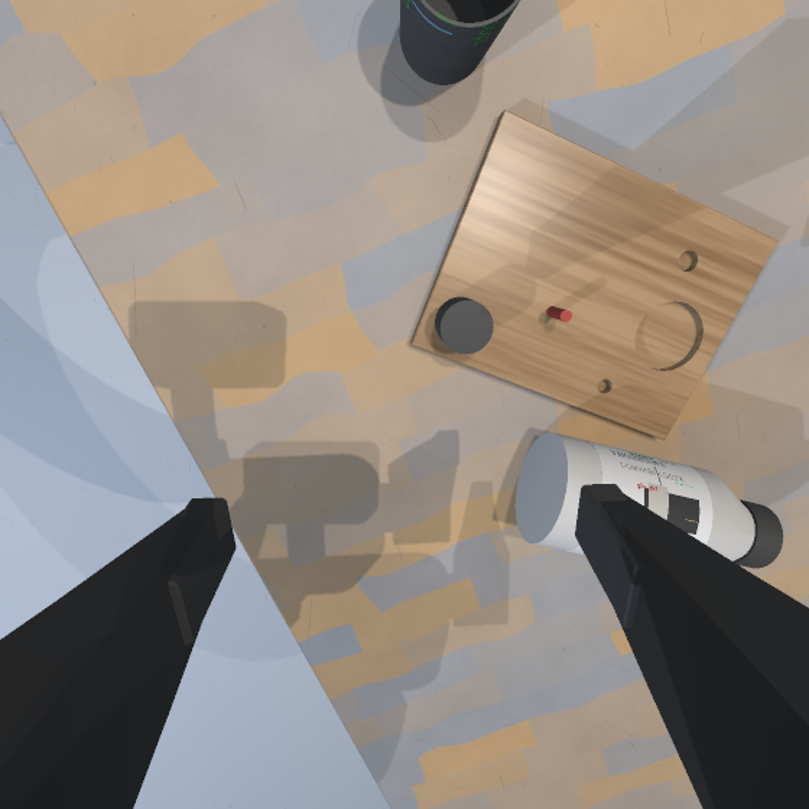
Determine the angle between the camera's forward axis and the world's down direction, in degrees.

17°

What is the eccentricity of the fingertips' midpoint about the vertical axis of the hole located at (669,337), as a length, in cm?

13 cm

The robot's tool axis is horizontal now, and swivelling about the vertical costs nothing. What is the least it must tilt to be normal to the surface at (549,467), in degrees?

0°

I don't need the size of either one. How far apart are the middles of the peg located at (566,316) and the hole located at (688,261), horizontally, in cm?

6 cm

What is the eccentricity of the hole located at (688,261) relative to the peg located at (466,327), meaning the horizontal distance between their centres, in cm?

10 cm

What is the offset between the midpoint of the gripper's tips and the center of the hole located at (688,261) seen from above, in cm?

14 cm

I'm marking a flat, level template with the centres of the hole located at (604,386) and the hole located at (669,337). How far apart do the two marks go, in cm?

3 cm

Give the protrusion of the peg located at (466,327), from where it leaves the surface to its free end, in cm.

2 cm

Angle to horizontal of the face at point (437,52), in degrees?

88°

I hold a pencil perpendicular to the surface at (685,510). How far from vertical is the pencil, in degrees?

30°

